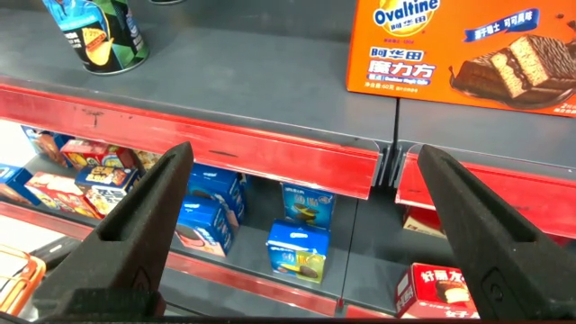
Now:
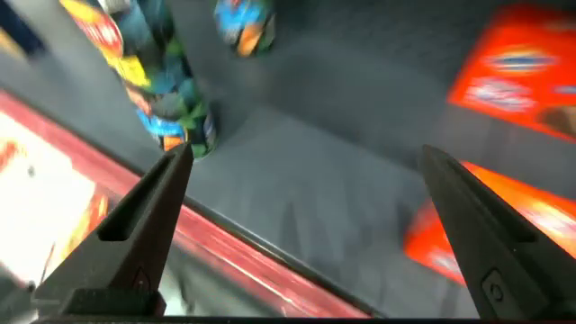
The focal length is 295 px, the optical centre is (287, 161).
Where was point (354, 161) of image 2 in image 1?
[285, 45]
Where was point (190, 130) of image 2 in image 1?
[110, 17]
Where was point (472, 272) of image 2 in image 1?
on the gripper
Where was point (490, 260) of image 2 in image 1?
on the gripper
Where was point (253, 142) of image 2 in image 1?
[184, 50]
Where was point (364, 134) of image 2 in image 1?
[291, 28]
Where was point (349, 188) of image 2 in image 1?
[285, 61]
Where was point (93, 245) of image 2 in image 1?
on the gripper
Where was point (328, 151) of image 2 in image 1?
[259, 43]
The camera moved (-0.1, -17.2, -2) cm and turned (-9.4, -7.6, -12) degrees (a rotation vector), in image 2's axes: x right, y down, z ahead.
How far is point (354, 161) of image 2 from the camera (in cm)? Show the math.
In image 1: (285, 45)
Lens distortion: small
Without the rotation = (285, 45) rotated by (9.4, 7.6, 12) degrees = (358, -10)
Parallax in y = -10 − 161 = -171 px
Pixels from centre = -10 − 161 = -171 px
Depth = (focal length × move down − pixels from centre × move ahead) / parallax = (295 × (-17.2) − (-171) × (-2)) / (-171) = (-5074 − 342) / (-171) = -5416 / (-171) = 31.7 cm
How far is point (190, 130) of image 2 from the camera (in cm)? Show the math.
In image 1: (110, 17)
Lens distortion: small
Without the rotation = (110, 17) rotated by (9.4, 7.6, 12) degrees = (183, -69)
Parallax in y = -69 − 130 = -199 px
Pixels from centre = -69 − 161 = -230 px
Depth = (focal length × move down − pixels from centre × move ahead) / parallax = (295 × (-17.2) − (-230) × (-2)) / (-199) = (-5074 − 460) / (-199) = -5534 / (-199) = 27.8 cm
